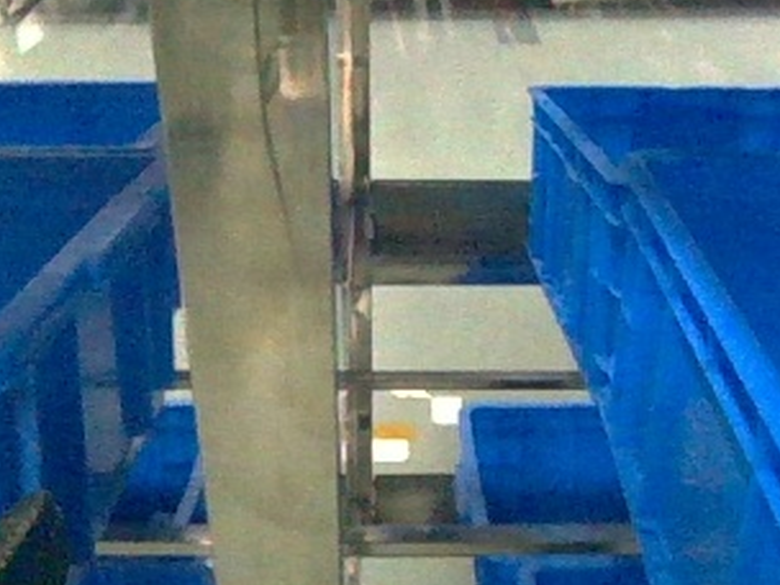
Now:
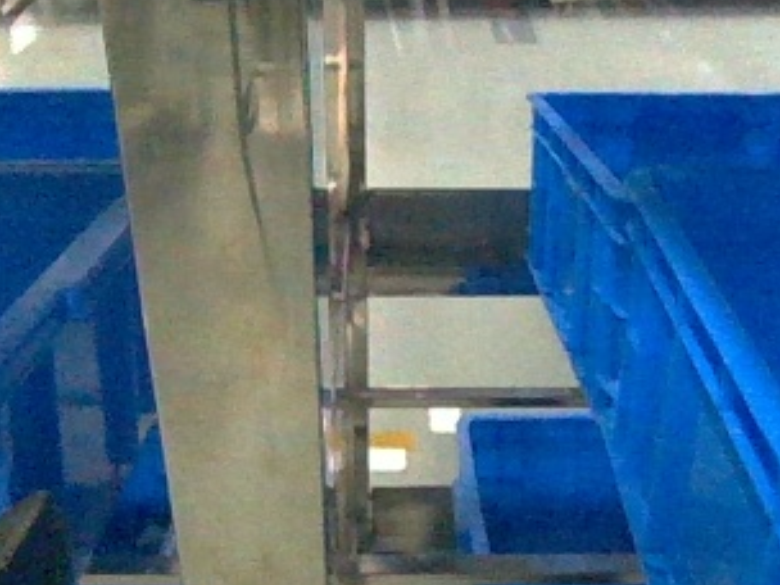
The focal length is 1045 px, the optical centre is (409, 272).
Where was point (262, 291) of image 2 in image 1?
[285, 231]
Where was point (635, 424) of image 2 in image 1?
[629, 396]
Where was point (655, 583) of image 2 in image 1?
[648, 546]
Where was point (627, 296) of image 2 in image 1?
[622, 274]
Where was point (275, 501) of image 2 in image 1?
[294, 429]
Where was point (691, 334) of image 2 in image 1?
[682, 304]
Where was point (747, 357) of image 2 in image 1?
[733, 321]
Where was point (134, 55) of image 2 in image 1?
[174, 15]
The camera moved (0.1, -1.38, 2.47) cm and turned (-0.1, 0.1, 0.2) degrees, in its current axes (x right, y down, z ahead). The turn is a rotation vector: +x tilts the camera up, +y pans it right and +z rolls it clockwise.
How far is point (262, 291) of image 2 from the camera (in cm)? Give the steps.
Match in image 1: (285, 231)
Lens distortion: small
Corrected for the turn = (285, 231) rotated by (0.1, -0.1, -0.2) degrees = (283, 230)
Parallax in y = 230 - 291 = -61 px
Pixels from centre = 230 - 272 = -42 px
Depth = (focal length * move down - pixels from centre * move ahead) / parallax = (1045 * (-1.38) - (-42) * 2.47) / (-61) = (-1442.1 - (-103.74)) / (-61) = -1338.36 / (-61) = 21.9 cm
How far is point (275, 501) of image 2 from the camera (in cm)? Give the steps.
Match in image 1: (294, 429)
Lens distortion: small
Corrected for the turn = (294, 429) rotated by (0.1, -0.1, -0.2) degrees = (293, 428)
Parallax in y = 428 - 501 = -73 px
Pixels from centre = 428 - 272 = 156 px
Depth = (focal length * move down - pixels from centre * move ahead) / parallax = (1045 * (-1.38) - 156 * 2.47) / (-73) = (-1442.1 - 385.32) / (-73) = -1827.42 / (-73) = 25.0 cm
